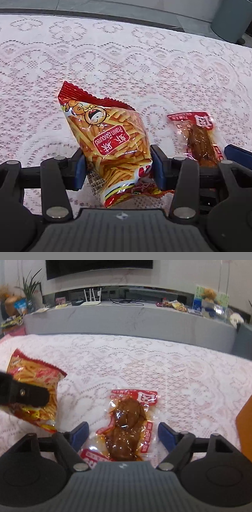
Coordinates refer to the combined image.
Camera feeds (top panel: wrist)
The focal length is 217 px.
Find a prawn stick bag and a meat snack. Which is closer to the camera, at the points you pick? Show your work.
Prawn stick bag: at (115, 136), depth ≈ 12.7 cm
Meat snack: at (199, 139), depth ≈ 22.8 cm
Compare the depths: 12.7 < 22.8
Answer: prawn stick bag
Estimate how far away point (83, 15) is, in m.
1.153
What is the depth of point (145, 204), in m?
0.174
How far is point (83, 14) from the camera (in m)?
1.159
